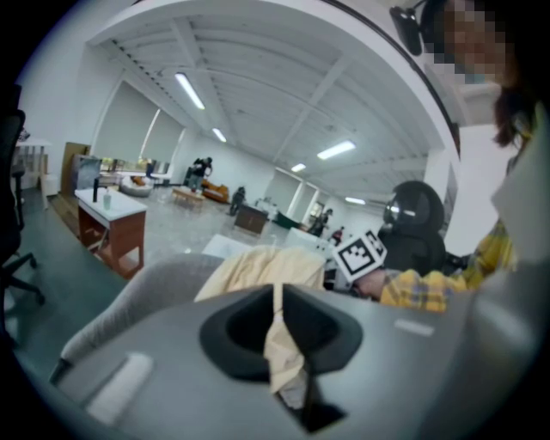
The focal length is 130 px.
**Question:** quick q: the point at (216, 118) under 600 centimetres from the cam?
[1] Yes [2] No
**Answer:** [1]

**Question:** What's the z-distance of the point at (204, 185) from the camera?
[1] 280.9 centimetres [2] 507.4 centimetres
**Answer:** [2]

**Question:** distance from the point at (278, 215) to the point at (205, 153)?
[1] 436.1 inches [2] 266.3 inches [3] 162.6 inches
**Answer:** [3]

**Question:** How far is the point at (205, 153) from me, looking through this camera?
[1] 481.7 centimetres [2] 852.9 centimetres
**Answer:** [1]

